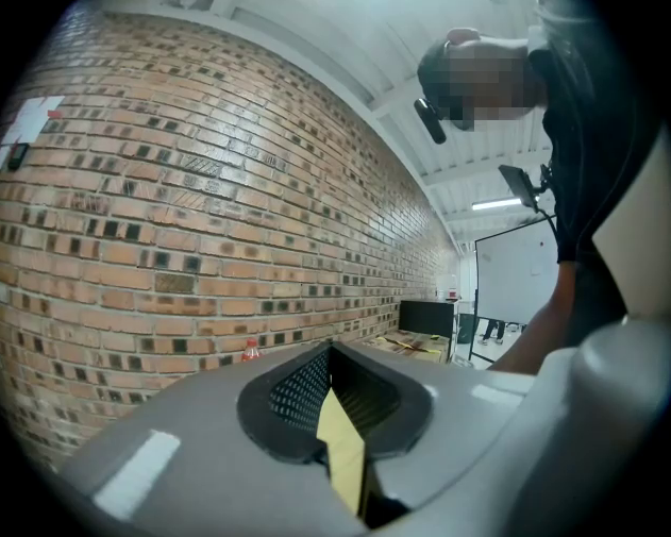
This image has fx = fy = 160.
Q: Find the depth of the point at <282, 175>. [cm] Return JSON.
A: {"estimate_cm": 54.8}
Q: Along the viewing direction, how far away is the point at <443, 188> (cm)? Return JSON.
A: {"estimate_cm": 251.6}
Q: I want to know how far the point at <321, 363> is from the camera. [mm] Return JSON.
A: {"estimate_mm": 97}
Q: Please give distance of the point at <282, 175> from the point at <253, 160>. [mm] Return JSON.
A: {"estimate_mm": 122}
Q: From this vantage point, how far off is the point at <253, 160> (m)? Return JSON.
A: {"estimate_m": 0.466}
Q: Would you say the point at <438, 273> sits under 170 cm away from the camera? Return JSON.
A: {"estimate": false}
